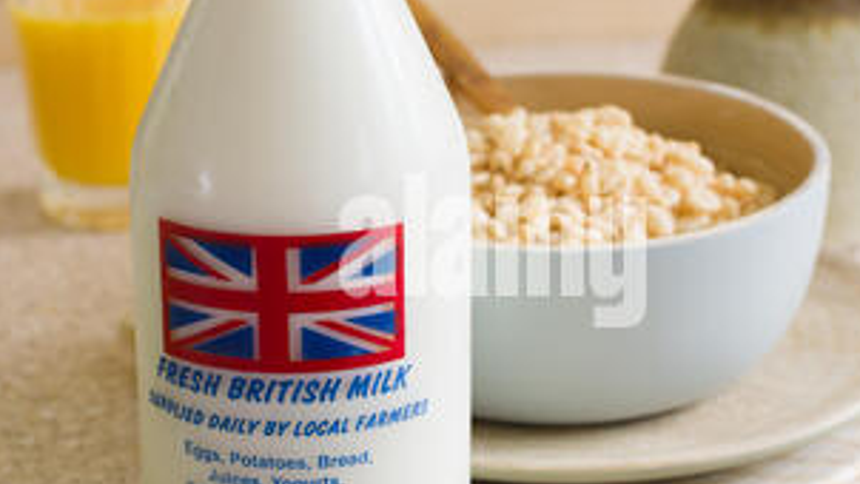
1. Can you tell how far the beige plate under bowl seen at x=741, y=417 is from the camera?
72.2 cm
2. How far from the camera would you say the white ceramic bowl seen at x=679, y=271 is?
68.8 cm
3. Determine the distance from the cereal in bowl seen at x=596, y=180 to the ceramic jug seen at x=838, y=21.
15.3 cm
